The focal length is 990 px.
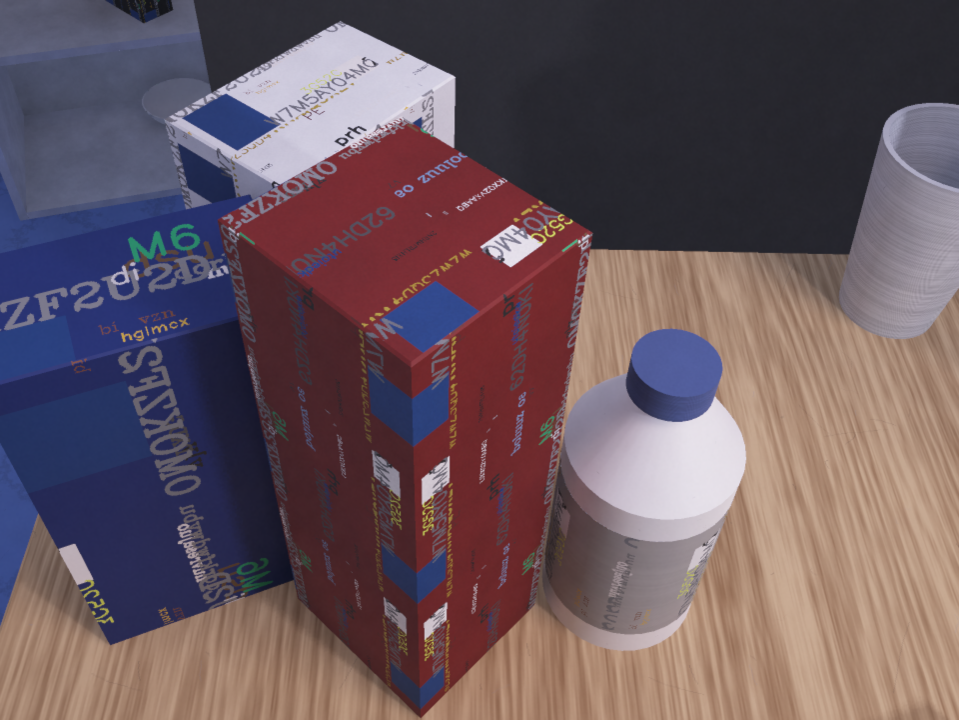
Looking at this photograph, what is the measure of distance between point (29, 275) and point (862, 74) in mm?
684

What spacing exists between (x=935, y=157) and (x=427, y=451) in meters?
0.378

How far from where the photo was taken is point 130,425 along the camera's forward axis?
1.056 ft

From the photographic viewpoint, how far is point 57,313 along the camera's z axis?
30.7 cm

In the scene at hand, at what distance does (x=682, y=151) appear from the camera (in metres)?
0.848

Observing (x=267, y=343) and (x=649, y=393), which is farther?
(x=649, y=393)

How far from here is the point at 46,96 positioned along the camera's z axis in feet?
6.514

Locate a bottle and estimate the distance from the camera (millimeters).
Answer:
(641, 494), 338 millimeters

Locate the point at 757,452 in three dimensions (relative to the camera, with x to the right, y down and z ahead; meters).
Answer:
(0.136, 0.045, 0.485)

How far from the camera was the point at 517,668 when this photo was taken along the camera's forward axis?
407mm

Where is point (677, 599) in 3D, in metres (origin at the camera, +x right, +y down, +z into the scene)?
(0.078, 0.094, 0.390)

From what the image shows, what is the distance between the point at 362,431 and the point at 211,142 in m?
0.139

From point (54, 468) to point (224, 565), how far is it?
0.322 feet

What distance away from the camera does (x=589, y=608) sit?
39.6 cm

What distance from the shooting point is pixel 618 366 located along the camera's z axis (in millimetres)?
519

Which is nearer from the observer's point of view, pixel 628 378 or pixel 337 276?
pixel 337 276

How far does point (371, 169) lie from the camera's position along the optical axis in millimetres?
282

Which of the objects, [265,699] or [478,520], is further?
[265,699]
